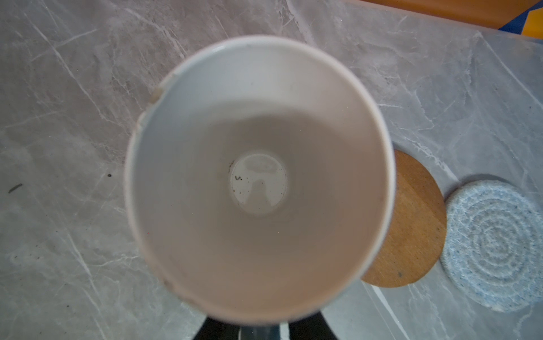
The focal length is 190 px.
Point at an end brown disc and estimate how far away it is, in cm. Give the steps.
Location: (410, 253)
Edge pixels: (396, 286), (426, 169)
Span in pixels = √((426 - 396)² + (286 - 169)²) = 121 px
True span ≈ 9.7 cm
Distance from the camera = focal length × true span / span in pixels = 190 × 9.7 / 121 = 15.2 cm
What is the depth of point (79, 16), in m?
0.185
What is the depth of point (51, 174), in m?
0.167
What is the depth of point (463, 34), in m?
0.199
